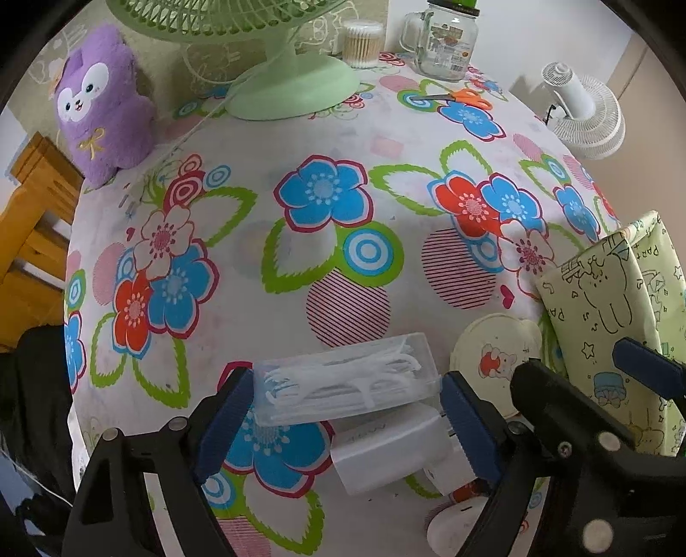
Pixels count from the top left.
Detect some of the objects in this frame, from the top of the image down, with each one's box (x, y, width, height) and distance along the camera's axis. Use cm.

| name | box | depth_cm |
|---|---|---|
| orange scissors | [408, 88, 85, 22] | 25.9 |
| white power adapter | [331, 403, 121, 92] | 10.7 |

